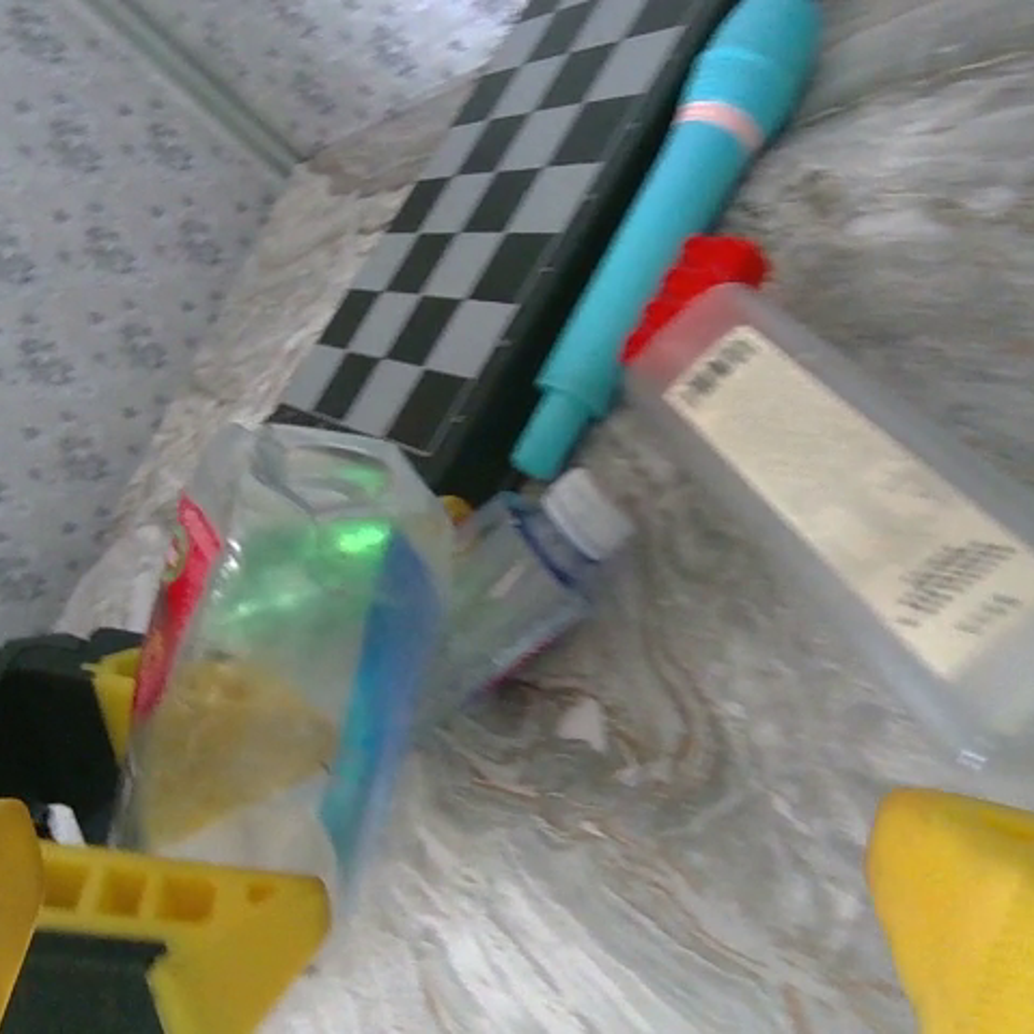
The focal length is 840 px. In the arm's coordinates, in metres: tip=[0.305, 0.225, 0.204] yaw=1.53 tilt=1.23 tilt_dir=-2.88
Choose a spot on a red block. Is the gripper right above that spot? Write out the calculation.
Red block: at (692, 272)
Where the gripper would land: (949, 1021)
Offset right in the image: about 0.005 m (measured parallel to the ground, though from here the point appears left of the landing spot)
Offset up in the image: about 0.263 m
Image right, in the arm's axes = (cos(yaw), sin(yaw)) = (cos(1.53), sin(1.53)) = (0.041, 0.999)
Image up, in the arm's axes = (-sin(yaw), cos(yaw)) = (-0.999, 0.041)
Move = offset right * image right + offset up * image up = 0.005 * (0.041, 0.999) + 0.263 * (-0.999, 0.041) = (-0.263, 0.016) m
New position = tip + move = (0.305, 0.225) + (-0.263, 0.016) = (0.042, 0.241) m
Distance to move = sqrt((-0.263)^2 + 0.016^2) = 0.263 m
Lined up (within 0.02 m)? 0.263 >= 0.02, so no
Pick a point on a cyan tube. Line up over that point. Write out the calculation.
Cyan tube: at (701, 160)
Where the gripper would land: (949, 1021)
Offset right in the image: about 0.026 m (measured parallel to the ground, though from here the point appears left of the landing spot)
Offset up in the image: about 0.309 m
Image right, in the arm's axes = (cos(yaw), sin(yaw)) = (cos(1.53), sin(1.53)) = (0.041, 0.999)
Image up, in the arm's axes = (-sin(yaw), cos(yaw)) = (-0.999, 0.041)
Move = offset right * image right + offset up * image up = 0.026 * (0.041, 0.999) + 0.309 * (-0.999, 0.041) = (-0.308, 0.039) m
New position = tip + move = (0.305, 0.225) + (-0.308, 0.039) = (-0.003, 0.264) m
Distance to move = sqrt((-0.308)^2 + 0.039^2) = 0.310 m
Lined up to begin with (within 0.02 m)? 0.310 >= 0.02, so no
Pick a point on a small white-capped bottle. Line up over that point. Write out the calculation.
Small white-capped bottle: at (541, 554)
Where the gripper would land: (949, 1021)
Offset right in the image: about -0.069 m
Offset up in the image: about 0.145 m
Image right, in the arm's axes = (cos(yaw), sin(yaw)) = (cos(1.53), sin(1.53)) = (0.041, 0.999)
Image up, in the arm's axes = (-sin(yaw), cos(yaw)) = (-0.999, 0.041)
Move = offset right * image right + offset up * image up = -0.069 * (0.041, 0.999) + 0.145 * (-0.999, 0.041) = (-0.148, -0.063) m
New position = tip + move = (0.305, 0.225) + (-0.148, -0.063) = (0.157, 0.162) m
Distance to move = sqrt((-0.148)^2 + (-0.063)^2) = 0.161 m
Lined up to begin with (within 0.02 m)? 0.161 >= 0.02, so no
